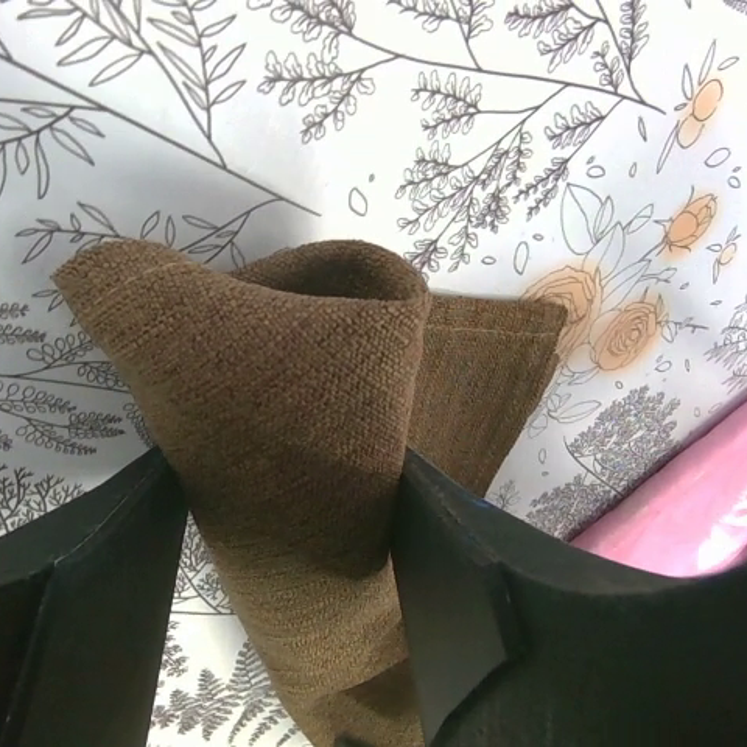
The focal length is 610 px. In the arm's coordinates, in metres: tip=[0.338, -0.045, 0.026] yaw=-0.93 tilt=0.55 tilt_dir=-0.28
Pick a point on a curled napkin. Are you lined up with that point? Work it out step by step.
Curled napkin: at (285, 377)
Spot straight below the gripper: (282, 453)
Gap right in the picture ~ -0.012 m
Gap up in the picture ~ 0.039 m
Picture right, in the arm's axes = (cos(yaw), sin(yaw)) = (cos(-0.93), sin(-0.93)) = (0.598, -0.802)
Picture up, in the arm's axes = (-sin(yaw), cos(yaw)) = (0.802, 0.598)
Move = gap right * picture right + gap up * picture up = -0.012 * (0.598, -0.802) + 0.039 * (0.802, 0.598) = (0.024, 0.033) m
New position = tip + move = (0.338, -0.045) + (0.024, 0.033) = (0.362, -0.012) m
Length of the move = sqrt(0.024**2 + 0.033**2) = 0.041 m
Lined up (within 0.02 m)? 0.041 >= 0.02, so no
